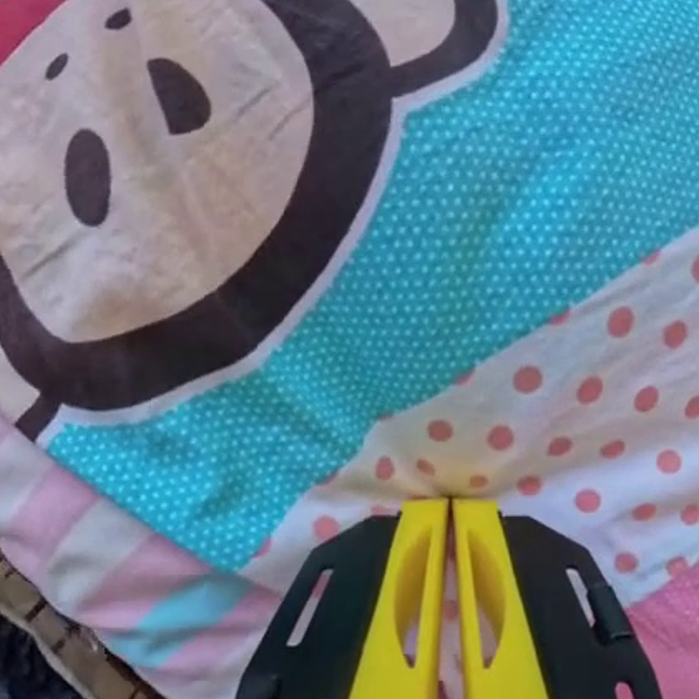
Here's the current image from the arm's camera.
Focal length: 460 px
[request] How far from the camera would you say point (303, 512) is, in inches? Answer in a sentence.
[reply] Along the camera's viewing axis, point (303, 512) is 4.8 in out.
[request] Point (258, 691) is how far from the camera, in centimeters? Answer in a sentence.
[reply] Point (258, 691) appears at a camera distance of 6.1 cm.
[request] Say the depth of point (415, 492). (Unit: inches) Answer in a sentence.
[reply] The distance between the lens and point (415, 492) is 4.8 in.
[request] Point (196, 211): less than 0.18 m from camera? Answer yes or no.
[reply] Yes
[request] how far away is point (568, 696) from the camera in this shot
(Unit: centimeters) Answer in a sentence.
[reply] The distance from the camera to point (568, 696) is 5.1 cm.
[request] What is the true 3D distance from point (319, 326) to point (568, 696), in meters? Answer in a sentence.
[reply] A string stretched from point (319, 326) to point (568, 696) would measure 0.094 m.
